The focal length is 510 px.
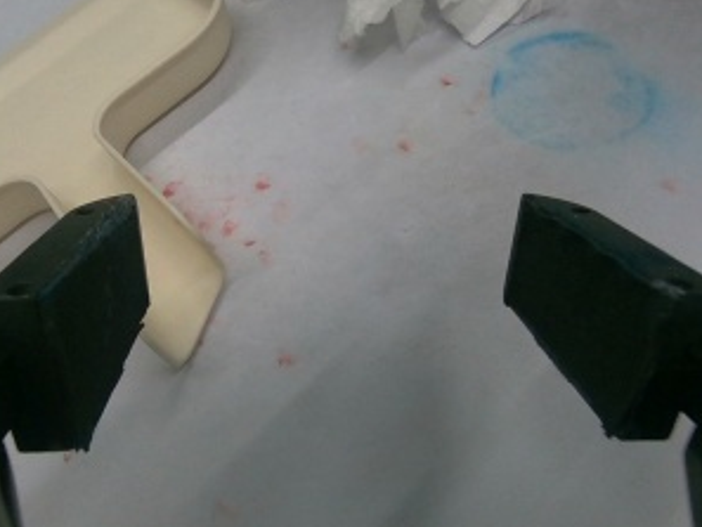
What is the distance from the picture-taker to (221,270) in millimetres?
144

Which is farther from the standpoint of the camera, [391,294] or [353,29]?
[353,29]

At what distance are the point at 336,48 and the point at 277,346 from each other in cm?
11.3

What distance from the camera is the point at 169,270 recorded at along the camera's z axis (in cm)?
14.6

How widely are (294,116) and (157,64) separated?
0.161ft

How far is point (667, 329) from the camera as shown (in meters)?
0.072

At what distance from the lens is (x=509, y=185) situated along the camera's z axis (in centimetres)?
14.7

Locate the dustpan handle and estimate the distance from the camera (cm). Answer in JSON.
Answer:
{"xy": [176, 287], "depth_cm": 14.3}

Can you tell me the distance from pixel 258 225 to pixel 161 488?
0.245 ft

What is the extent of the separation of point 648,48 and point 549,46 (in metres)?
0.028

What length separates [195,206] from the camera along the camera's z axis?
0.517ft

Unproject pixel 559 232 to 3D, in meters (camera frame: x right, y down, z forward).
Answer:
(0.034, -0.005, 0.089)

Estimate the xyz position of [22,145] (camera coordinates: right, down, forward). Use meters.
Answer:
(-0.125, -0.045, 0.182)

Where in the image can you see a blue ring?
[573, 88]

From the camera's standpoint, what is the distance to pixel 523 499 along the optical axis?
0.360ft

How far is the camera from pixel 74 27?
21.5 cm

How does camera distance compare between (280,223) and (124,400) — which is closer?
(124,400)

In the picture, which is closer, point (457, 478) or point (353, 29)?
point (457, 478)

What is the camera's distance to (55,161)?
0.576ft
